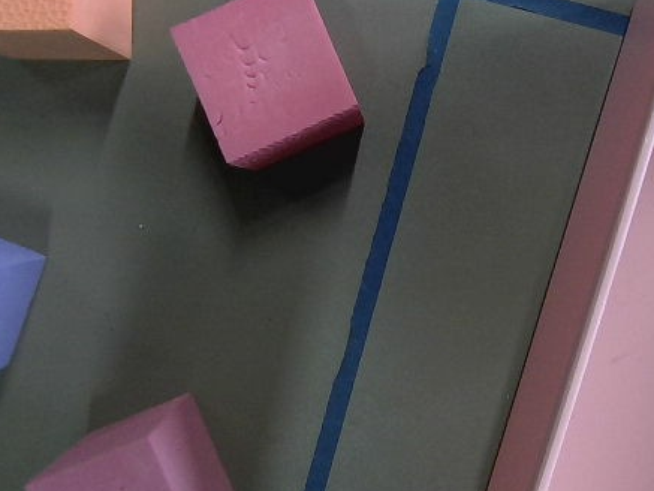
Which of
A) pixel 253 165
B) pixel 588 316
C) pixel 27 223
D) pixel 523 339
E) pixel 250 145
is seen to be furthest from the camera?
pixel 27 223

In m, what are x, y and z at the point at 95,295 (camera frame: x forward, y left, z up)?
(0.362, 0.117, -0.025)

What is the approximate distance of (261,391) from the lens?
35.6cm

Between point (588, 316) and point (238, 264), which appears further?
point (238, 264)

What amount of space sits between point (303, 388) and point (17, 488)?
0.515 feet

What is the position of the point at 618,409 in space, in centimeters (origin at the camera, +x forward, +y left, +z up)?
(33.5, -14.3, -8.1)

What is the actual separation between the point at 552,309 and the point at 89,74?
253 mm

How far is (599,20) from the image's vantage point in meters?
0.323

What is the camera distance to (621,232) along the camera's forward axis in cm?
23.1

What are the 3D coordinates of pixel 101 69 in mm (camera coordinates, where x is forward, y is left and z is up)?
(352, 113, 88)

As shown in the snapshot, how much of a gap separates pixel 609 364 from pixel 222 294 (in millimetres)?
195

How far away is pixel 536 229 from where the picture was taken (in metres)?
0.334

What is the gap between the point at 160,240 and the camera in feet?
1.166

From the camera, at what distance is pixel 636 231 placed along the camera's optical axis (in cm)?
32.7

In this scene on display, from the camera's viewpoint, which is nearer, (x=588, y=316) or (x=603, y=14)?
(x=588, y=316)

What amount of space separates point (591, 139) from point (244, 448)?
0.232 metres

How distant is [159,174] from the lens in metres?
0.353

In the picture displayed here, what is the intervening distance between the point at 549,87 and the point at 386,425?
0.186 m

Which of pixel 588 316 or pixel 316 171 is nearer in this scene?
pixel 588 316

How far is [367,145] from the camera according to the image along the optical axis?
13.39 inches

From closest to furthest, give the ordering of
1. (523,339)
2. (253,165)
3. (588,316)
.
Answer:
1. (588,316)
2. (253,165)
3. (523,339)

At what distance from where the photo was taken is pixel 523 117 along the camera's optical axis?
33.0cm

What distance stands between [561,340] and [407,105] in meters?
0.135
